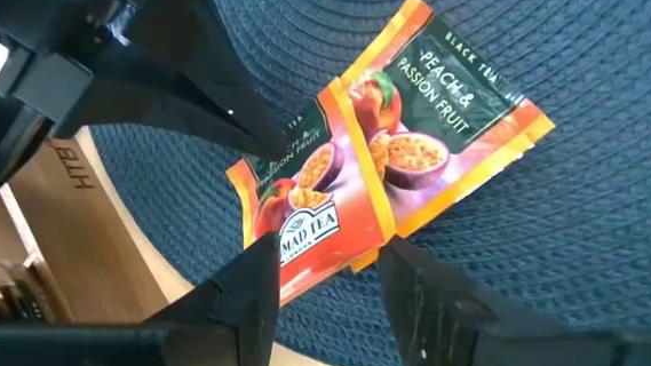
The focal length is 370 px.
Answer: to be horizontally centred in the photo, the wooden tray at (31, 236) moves right.
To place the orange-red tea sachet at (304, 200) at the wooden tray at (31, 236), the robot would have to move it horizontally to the left in the image.
